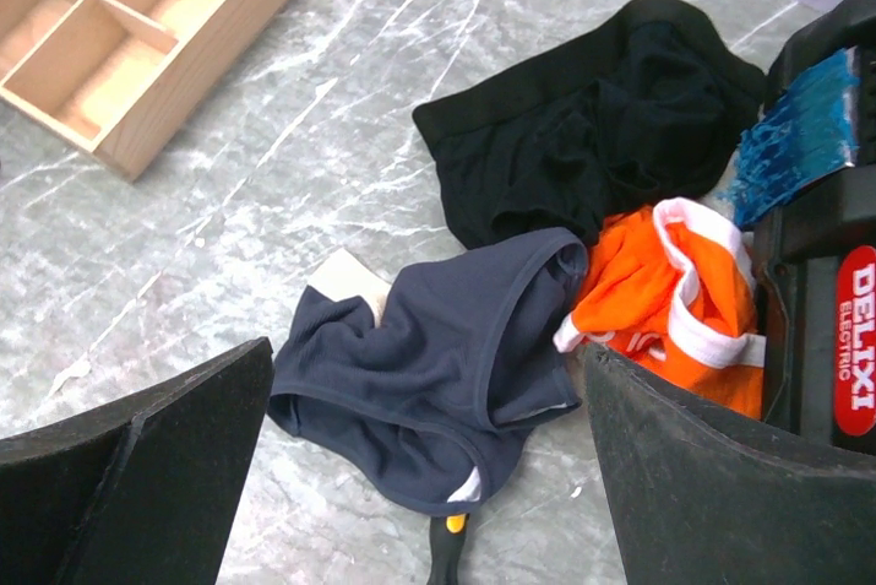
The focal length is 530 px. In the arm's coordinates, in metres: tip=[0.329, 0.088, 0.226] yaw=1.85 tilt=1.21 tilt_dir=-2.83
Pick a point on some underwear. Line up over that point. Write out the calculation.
Underwear: at (691, 345)
Where the gripper would land: (461, 415)
Gap right in the image ≈ 0.117 m
Gap up in the image ≈ 0.028 m
Image right, in the arm's axes = (cos(yaw), sin(yaw)) = (cos(1.85), sin(1.85)) = (-0.276, 0.961)
Image up, in the arm's axes = (-sin(yaw), cos(yaw)) = (-0.961, -0.276)
Move = gap right × image right + gap up × image up = 0.117 × (-0.276, 0.961) + 0.028 × (-0.961, -0.276) = (-0.059, 0.105) m
New position = tip + move = (0.329, 0.088) + (-0.059, 0.105) = (0.270, 0.193) m
Length of the move = √((-0.059)² + 0.105²) = 0.120 m
Lined up before the move (within 0.02 m)? 0.120 ≥ 0.02, so no
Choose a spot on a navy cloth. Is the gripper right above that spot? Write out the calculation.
Navy cloth: at (420, 394)
Where the gripper would land: (461, 415)
Gap right in the image ≈ -0.024 m
Gap up in the image ≈ 0.013 m
Image right, in the arm's axes = (cos(yaw), sin(yaw)) = (cos(1.85), sin(1.85)) = (-0.276, 0.961)
Image up, in the arm's axes = (-sin(yaw), cos(yaw)) = (-0.961, -0.276)
Move = gap right × image right + gap up × image up = -0.024 × (-0.276, 0.961) + 0.013 × (-0.961, -0.276) = (-0.006, -0.027) m
New position = tip + move = (0.329, 0.088) + (-0.006, -0.027) = (0.323, 0.061) m
Length of the move = √((-0.006)² + (-0.027)²) = 0.028 m
Lined up (within 0.02 m)? 0.028 ≥ 0.02, so no
